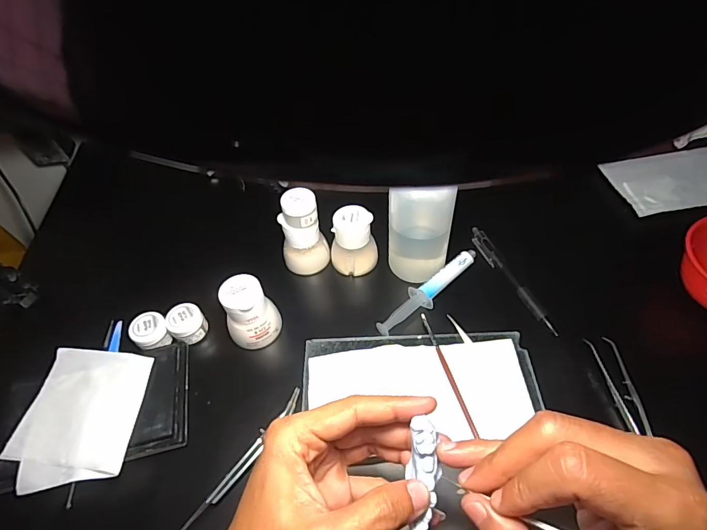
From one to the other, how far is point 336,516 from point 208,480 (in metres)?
0.17

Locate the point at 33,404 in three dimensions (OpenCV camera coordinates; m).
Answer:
(-0.274, 0.120, 0.344)

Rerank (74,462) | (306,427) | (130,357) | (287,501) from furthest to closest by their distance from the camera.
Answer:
(130,357) > (74,462) > (306,427) > (287,501)

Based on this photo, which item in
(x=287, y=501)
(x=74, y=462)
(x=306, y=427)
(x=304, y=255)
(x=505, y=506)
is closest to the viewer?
(x=505, y=506)

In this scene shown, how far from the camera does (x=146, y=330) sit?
380 mm

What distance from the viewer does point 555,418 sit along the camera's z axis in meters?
0.19

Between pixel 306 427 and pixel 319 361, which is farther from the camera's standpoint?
pixel 319 361

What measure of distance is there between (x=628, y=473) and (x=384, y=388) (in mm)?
216

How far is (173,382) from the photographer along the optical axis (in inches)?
14.02

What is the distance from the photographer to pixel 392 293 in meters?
0.48

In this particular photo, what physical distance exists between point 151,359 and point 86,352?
5.9 centimetres

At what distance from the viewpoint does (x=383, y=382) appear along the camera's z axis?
36.0cm

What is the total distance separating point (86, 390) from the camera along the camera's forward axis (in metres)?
0.35

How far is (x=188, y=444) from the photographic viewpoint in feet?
1.09

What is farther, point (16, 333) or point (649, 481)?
point (16, 333)

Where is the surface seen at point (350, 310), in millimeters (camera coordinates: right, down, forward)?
(-4, 55, 492)

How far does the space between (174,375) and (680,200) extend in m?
0.56

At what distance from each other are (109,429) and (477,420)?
29.8 cm

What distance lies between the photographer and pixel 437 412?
1.102 feet

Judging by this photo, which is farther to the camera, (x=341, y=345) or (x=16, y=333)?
(x=16, y=333)

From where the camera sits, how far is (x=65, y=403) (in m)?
0.34

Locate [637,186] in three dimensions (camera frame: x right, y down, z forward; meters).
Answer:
(0.332, -0.090, 0.482)

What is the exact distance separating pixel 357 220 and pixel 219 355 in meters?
0.19
